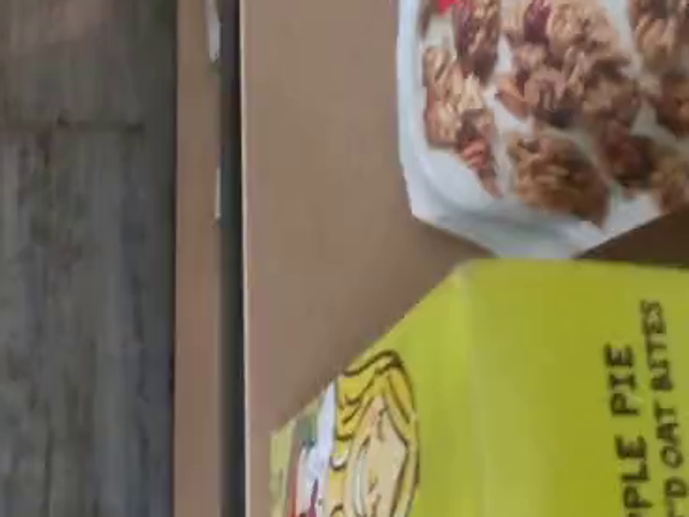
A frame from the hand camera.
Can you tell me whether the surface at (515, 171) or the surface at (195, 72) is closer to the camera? The surface at (515, 171), I think.
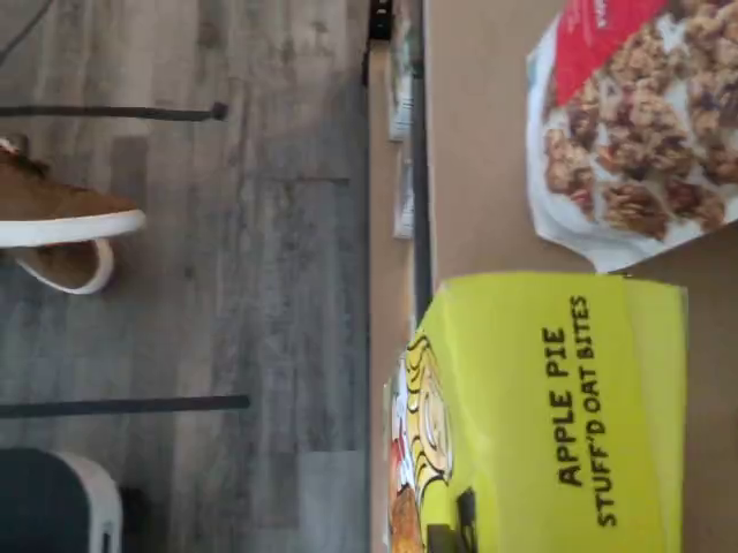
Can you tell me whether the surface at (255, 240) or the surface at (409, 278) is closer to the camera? The surface at (409, 278), I think.
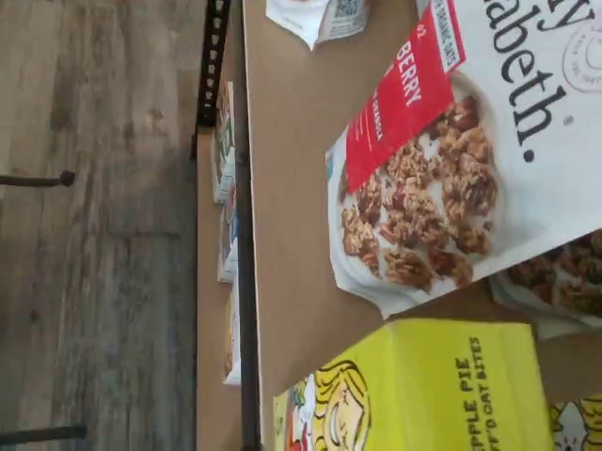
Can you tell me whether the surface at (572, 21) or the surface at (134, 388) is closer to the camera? The surface at (572, 21), I think.
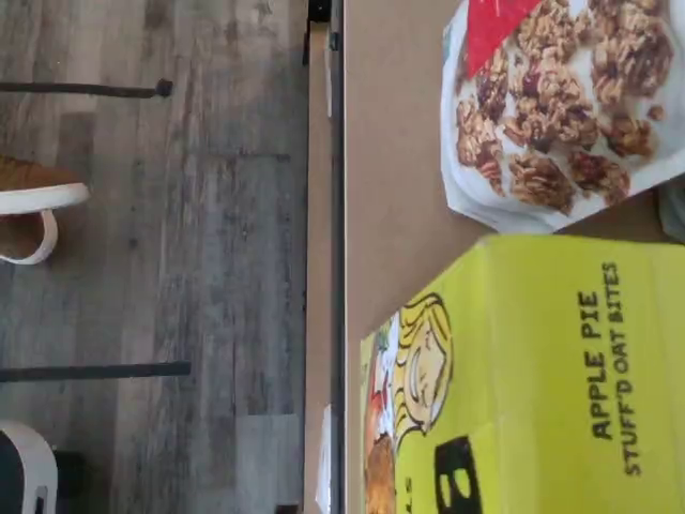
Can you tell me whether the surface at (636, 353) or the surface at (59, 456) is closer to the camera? The surface at (636, 353), I think.
